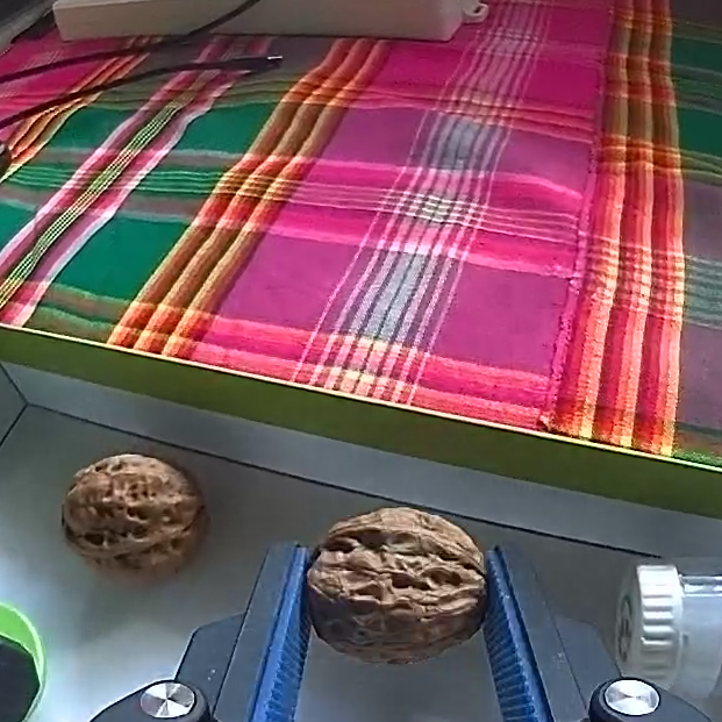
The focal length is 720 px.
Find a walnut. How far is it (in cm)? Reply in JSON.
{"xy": [397, 577], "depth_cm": 10.8}
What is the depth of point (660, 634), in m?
0.109
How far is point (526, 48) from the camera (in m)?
0.300
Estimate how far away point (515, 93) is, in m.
0.271
